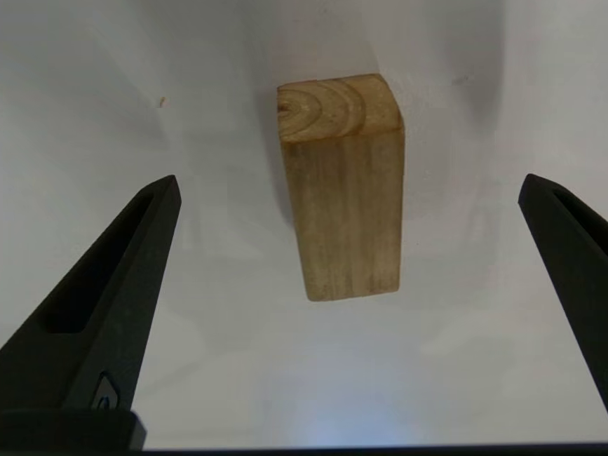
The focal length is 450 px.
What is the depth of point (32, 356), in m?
0.07
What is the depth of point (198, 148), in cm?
13.7
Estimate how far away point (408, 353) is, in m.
0.23
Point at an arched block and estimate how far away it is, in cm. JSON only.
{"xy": [345, 189], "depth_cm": 11.3}
